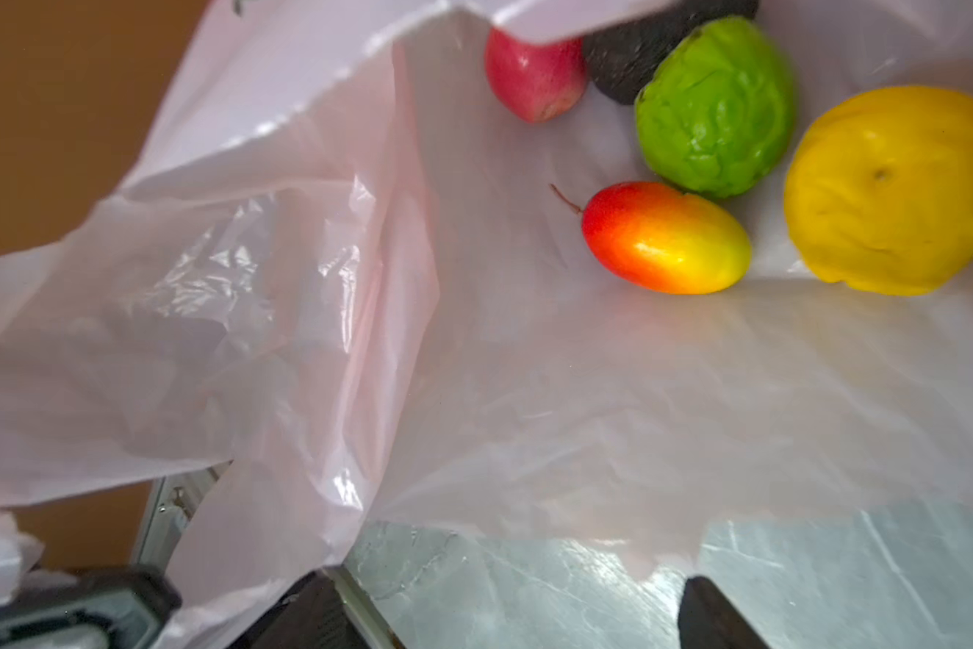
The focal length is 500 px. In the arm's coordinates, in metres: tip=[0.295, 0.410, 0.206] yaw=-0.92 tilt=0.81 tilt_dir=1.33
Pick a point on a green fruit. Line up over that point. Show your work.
Green fruit: pixel (717, 107)
Spot straight below the gripper: (719, 468)
Offset right in the image ~ 0.020 m
Offset up in the image ~ 0.148 m
Image right, in the arm's axes = (cos(yaw), sin(yaw)) = (cos(-0.92), sin(-0.92)) = (0.606, -0.796)
Image up, in the arm's axes = (-sin(yaw), cos(yaw)) = (0.796, 0.606)
Move = offset right * image right + offset up * image up = 0.020 * (0.606, -0.796) + 0.148 * (0.796, 0.606) = (0.130, 0.074) m
New position = tip + move = (0.295, 0.410) + (0.130, 0.074) = (0.425, 0.484) m
Distance to move = sqrt(0.130**2 + 0.074**2) = 0.150 m
Lined up to begin with (within 0.02 m)? 0.150 >= 0.02, so no
